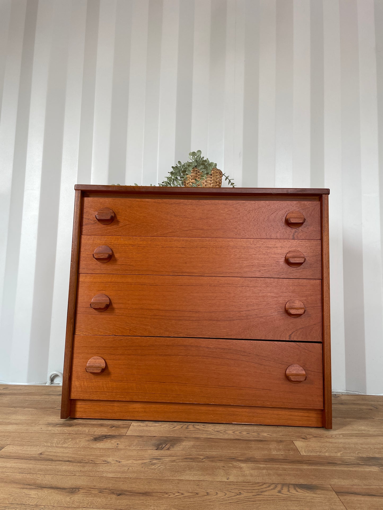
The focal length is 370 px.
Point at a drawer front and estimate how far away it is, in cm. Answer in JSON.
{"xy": [197, 372], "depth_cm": 115.7}
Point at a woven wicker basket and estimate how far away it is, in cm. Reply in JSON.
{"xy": [207, 181], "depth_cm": 132.8}
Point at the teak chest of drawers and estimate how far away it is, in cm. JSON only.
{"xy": [200, 305], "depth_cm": 118.2}
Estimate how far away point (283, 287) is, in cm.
118.3
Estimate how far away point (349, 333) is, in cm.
155.8
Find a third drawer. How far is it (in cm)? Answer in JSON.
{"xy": [197, 306], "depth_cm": 118.2}
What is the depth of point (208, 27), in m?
1.701
